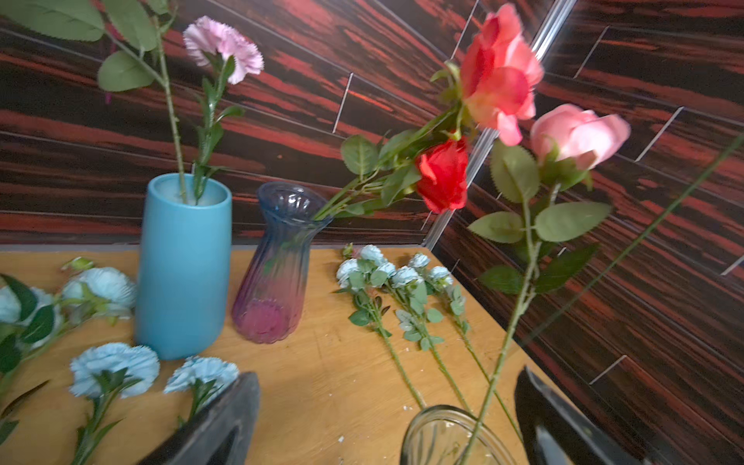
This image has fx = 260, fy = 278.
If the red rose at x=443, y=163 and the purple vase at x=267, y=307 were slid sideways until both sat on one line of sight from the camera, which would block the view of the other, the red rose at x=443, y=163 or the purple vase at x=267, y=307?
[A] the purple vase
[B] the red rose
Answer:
B
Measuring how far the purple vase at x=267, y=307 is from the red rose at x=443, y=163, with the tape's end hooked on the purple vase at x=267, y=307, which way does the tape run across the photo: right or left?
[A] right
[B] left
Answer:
A
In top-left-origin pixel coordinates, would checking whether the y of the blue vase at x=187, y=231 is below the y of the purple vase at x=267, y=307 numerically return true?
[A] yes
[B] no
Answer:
A
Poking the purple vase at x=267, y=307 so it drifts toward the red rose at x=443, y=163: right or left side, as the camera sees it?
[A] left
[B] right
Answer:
A
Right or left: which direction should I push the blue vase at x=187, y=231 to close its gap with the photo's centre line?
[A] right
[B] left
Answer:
A
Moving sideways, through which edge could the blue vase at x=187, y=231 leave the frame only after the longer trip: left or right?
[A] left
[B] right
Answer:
B
